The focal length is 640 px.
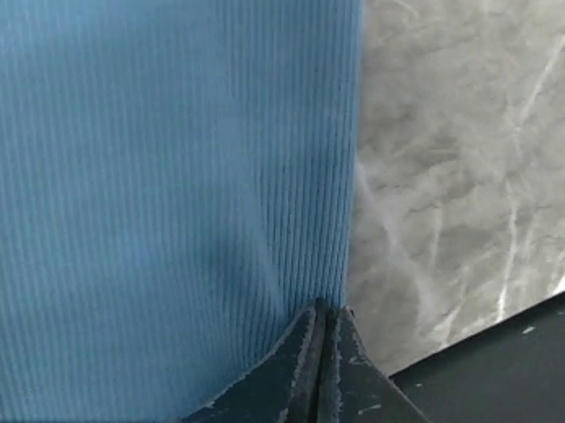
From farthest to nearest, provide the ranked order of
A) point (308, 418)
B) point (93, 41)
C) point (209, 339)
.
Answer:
1. point (209, 339)
2. point (93, 41)
3. point (308, 418)

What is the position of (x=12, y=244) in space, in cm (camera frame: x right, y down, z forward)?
(-5.2, 0.7, 12.9)

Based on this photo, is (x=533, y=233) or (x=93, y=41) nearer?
(x=93, y=41)

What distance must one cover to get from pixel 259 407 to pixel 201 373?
0.064m

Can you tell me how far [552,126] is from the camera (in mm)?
160

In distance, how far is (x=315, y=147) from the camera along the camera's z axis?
0.141m

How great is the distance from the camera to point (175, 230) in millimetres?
137

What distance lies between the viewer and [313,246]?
147mm

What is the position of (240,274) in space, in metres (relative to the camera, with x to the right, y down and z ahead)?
(-0.009, 0.014, 0.143)

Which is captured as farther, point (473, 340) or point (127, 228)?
point (473, 340)

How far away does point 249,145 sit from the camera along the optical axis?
137 millimetres

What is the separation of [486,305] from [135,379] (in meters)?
0.092

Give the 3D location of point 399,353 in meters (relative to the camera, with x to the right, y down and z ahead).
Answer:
(0.031, 0.038, 0.164)

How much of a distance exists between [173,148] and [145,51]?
1.9 cm

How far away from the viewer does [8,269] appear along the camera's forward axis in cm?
13.0

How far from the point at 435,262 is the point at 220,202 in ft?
0.192

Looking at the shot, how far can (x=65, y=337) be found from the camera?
0.137m

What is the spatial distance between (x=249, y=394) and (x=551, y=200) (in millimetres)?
112

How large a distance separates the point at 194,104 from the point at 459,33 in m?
0.063

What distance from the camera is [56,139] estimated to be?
0.127 meters

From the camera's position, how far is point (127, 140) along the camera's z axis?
0.130m

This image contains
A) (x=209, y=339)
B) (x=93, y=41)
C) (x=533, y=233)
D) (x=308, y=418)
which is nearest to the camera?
(x=308, y=418)

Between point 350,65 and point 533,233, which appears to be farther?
point 533,233
